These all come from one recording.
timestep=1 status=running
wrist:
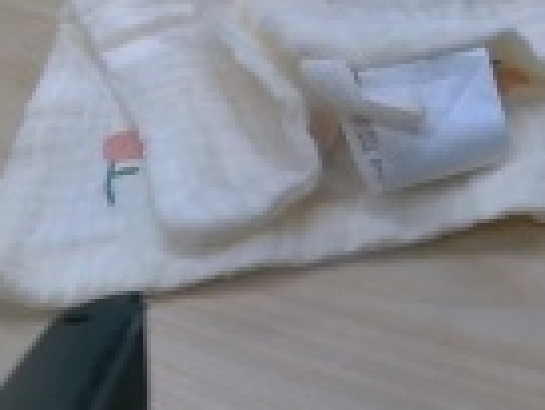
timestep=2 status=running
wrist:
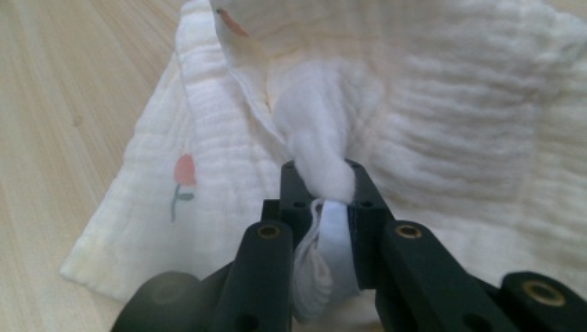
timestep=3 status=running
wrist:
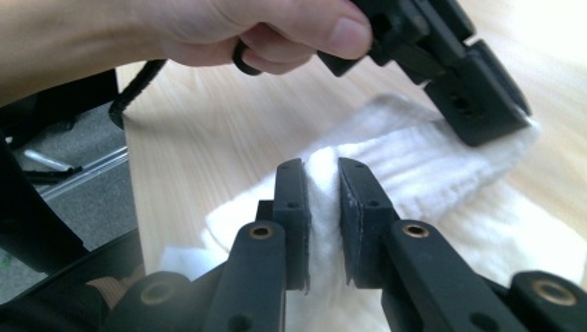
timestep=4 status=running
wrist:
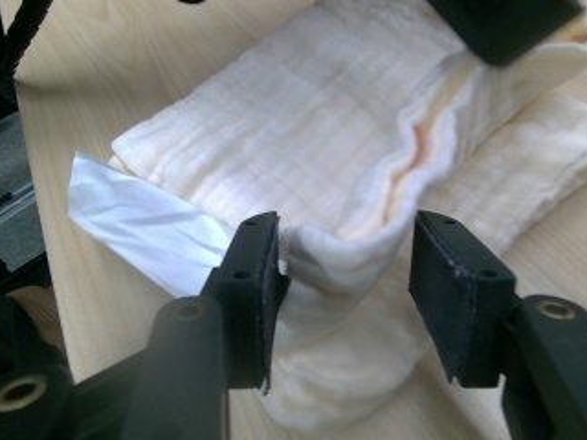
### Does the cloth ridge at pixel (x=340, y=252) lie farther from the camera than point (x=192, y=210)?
No

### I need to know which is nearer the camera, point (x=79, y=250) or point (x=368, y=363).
Looking at point (x=79, y=250) and point (x=368, y=363), what sits nearer the lens is point (x=368, y=363).

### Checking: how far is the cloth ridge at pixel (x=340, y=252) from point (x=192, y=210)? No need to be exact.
The vector from the cloth ridge at pixel (x=340, y=252) to point (x=192, y=210) has a length of 73 mm.

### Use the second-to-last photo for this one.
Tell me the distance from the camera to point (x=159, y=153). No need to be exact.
The estimated depth of point (x=159, y=153) from the camera is 242 mm.

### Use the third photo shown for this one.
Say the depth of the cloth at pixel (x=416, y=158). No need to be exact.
Looking through the camera, the cloth at pixel (x=416, y=158) is about 162 mm away.

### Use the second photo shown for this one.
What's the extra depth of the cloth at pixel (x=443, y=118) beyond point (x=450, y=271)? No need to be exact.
Behind point (x=450, y=271), at a greater camera distance, sits the cloth at pixel (x=443, y=118), by 49 mm.

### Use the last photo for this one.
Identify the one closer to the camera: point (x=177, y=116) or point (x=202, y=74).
Of point (x=202, y=74) and point (x=177, y=116), the one nearer the lens is point (x=177, y=116).

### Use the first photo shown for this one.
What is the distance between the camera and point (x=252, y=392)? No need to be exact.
Seen from the camera, point (x=252, y=392) lies at a depth of 168 mm.

